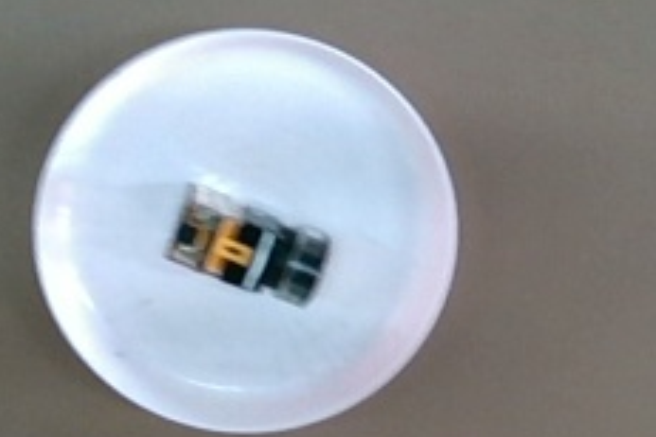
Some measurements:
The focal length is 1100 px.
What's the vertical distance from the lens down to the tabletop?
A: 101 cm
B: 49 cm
B
